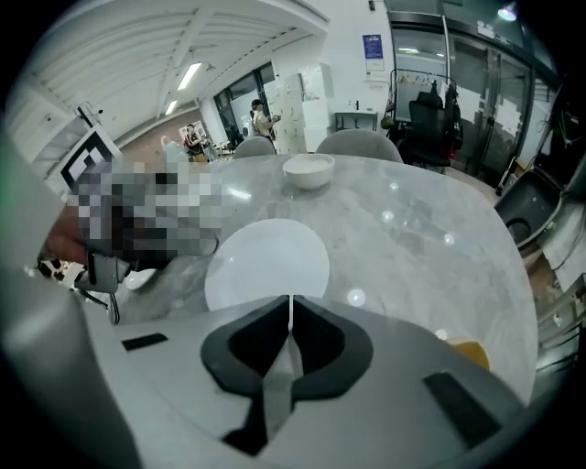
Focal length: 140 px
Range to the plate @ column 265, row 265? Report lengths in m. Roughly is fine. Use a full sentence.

The range from the camera to the plate @ column 265, row 265 is 0.17 metres.

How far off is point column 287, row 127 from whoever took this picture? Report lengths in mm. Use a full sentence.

From the viewpoint of this photo, point column 287, row 127 is 2641 millimetres away.

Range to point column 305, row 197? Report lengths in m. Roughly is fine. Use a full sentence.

The estimated depth of point column 305, row 197 from the camera is 0.26 metres.

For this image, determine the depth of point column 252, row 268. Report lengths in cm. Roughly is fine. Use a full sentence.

Point column 252, row 268 lies at roughly 17 centimetres from the camera.

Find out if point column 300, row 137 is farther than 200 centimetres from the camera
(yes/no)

Yes

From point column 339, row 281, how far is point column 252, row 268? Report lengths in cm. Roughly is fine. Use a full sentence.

The direct distance between point column 339, row 281 and point column 252, row 268 works out to 11 centimetres.

